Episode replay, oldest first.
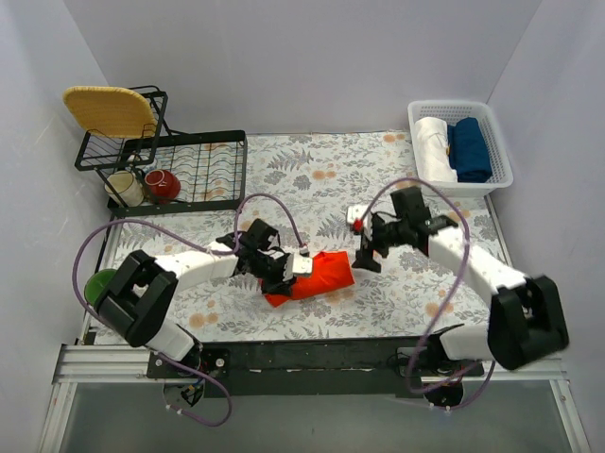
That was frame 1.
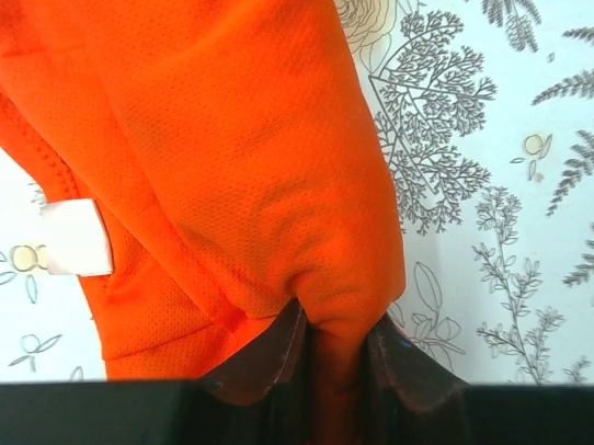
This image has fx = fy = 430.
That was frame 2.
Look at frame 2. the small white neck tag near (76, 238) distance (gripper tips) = 3.7 inches.
